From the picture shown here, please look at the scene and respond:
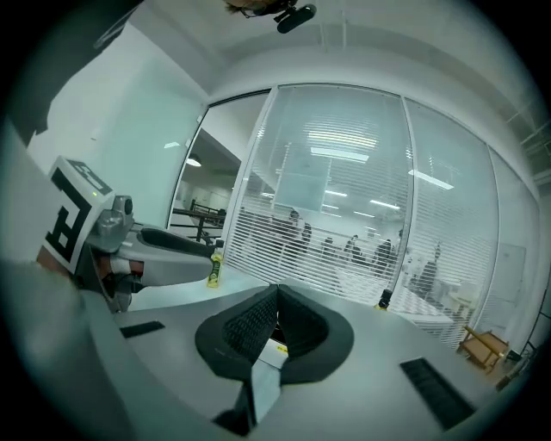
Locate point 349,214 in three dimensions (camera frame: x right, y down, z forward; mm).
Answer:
(398, -34, 657)

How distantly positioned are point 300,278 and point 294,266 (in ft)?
0.246

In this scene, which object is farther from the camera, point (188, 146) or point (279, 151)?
point (188, 146)

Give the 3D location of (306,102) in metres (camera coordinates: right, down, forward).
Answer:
(0.221, -0.908, 0.777)

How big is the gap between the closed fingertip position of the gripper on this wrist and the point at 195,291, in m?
0.494

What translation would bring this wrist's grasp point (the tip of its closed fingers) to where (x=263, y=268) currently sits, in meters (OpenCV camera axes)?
(-0.075, 0.242, 0.678)

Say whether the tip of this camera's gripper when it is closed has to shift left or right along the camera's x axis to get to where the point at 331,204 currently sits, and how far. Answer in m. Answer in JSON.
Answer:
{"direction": "right", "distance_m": 0.315}

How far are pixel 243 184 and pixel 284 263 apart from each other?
0.591 m

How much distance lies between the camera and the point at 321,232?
70.5 cm

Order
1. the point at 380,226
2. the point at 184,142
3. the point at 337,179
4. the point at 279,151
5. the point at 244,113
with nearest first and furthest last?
the point at 380,226 → the point at 337,179 → the point at 279,151 → the point at 184,142 → the point at 244,113

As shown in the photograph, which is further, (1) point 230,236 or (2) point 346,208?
(1) point 230,236

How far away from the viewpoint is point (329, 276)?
2.155 ft

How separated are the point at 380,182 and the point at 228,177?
9.008 feet

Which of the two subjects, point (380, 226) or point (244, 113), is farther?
point (244, 113)

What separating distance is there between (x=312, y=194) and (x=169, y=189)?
1.449 meters

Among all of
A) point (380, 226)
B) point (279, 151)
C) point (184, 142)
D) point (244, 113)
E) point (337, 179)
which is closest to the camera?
point (380, 226)

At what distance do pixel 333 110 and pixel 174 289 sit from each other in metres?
1.331

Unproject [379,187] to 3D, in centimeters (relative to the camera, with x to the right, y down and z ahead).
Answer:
(56.6, -18.7, 60.2)

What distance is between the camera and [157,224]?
1.131 metres

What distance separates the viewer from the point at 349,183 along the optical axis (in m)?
0.666

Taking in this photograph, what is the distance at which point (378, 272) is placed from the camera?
0.569 m

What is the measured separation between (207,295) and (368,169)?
0.996 m

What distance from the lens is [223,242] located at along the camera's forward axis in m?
0.511

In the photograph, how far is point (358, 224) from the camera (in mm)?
636

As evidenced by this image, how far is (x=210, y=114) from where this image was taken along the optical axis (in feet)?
4.061

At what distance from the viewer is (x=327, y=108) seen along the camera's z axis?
72.1 cm

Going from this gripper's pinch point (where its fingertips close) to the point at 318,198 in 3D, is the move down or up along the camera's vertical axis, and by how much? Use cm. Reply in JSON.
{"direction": "up", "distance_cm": 18.3}
